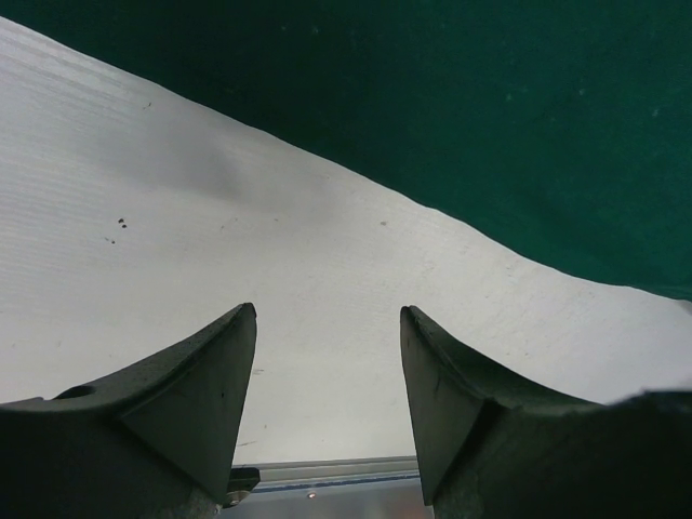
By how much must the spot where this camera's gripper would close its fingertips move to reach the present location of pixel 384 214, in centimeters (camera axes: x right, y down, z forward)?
(2.4, -4.0, 5.0)

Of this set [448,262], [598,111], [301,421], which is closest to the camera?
[598,111]

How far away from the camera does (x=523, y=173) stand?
0.592 ft

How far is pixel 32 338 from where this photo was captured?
0.194 meters

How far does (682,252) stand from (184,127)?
22.7 centimetres

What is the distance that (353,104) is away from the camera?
14.8 centimetres

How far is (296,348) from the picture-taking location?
25.9 centimetres

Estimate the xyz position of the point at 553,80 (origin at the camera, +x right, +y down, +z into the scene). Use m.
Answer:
(0.076, -0.067, 0.153)

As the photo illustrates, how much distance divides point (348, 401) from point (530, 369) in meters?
0.176

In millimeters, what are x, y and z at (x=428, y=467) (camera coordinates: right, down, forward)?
(20, 49, 101)

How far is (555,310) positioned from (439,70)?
9.30 inches

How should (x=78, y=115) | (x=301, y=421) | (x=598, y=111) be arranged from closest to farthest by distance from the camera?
(x=78, y=115), (x=598, y=111), (x=301, y=421)

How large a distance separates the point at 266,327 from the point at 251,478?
21.6 centimetres

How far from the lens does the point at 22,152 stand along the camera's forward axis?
136 mm

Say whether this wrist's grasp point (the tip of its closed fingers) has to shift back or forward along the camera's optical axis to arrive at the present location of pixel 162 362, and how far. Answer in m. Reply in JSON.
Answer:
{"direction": "back", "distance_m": 0.058}

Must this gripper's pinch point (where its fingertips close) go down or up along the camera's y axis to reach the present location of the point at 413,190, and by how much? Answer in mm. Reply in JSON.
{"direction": "up", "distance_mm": 49}

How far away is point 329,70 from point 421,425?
11.2cm

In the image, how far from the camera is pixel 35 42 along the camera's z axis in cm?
11.7

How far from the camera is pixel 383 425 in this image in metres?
0.386

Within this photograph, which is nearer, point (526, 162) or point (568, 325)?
point (526, 162)

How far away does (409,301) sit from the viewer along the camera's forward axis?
25.6 centimetres

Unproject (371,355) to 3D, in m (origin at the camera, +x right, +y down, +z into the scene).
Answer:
(0.019, 0.062, 0.289)

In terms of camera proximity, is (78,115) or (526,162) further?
(526,162)

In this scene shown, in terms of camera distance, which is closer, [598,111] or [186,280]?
[598,111]

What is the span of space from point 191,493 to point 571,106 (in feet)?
0.577

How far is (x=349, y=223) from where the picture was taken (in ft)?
0.648

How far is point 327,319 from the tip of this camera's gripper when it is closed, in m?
0.098
